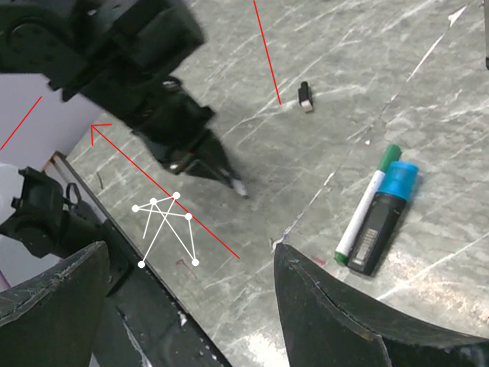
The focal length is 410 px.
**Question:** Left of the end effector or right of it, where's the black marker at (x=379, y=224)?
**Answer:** Right!

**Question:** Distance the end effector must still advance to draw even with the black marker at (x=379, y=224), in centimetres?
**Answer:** Roughly 12.8 cm.

